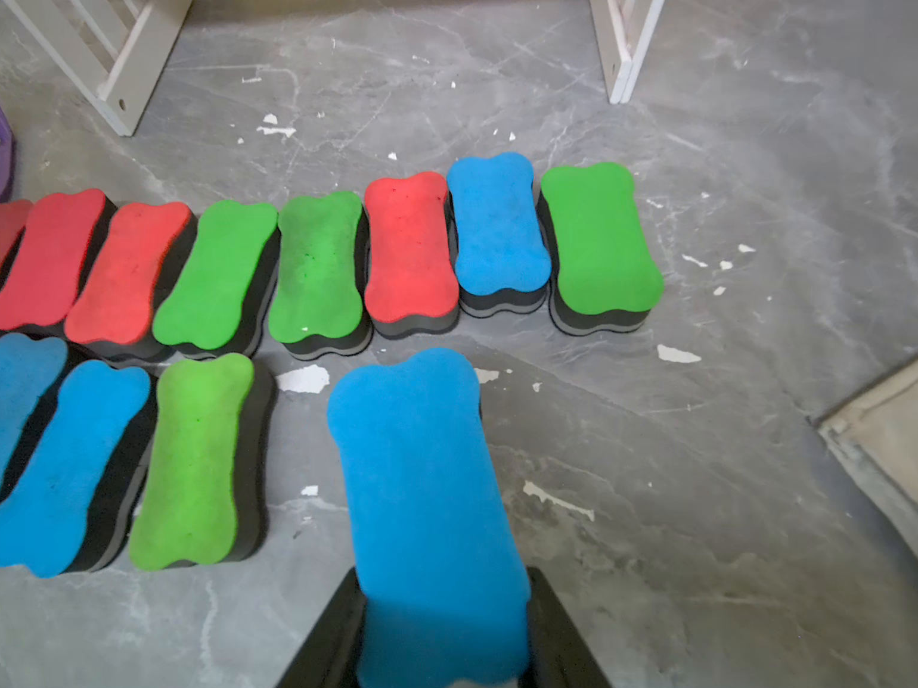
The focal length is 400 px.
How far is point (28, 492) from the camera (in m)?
0.142
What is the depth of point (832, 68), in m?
0.219
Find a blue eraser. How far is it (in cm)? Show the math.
Location: (443, 582)
Endpoints: (352, 537), (507, 519)
Apparent size = sqrt((507 - 352)^2 + (537 - 519)^2) = 156 px
True size ≈ 3.3 cm
Depth = focal length * true size / apparent size = 400 * 3.3 / 156 = 8.5 cm
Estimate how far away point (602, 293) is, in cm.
15.5
